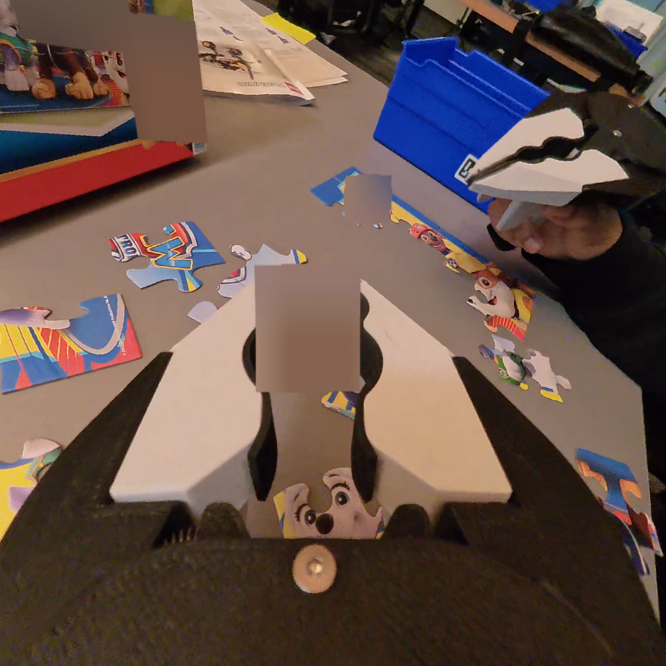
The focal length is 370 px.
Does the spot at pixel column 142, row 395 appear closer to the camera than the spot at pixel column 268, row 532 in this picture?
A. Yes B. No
A. Yes
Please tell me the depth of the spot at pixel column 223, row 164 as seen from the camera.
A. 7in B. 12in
B. 12in
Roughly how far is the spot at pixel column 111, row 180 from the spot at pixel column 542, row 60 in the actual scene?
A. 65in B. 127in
A. 65in
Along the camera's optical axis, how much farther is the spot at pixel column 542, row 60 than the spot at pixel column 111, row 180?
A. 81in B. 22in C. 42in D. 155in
C. 42in
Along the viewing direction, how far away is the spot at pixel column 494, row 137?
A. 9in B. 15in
B. 15in
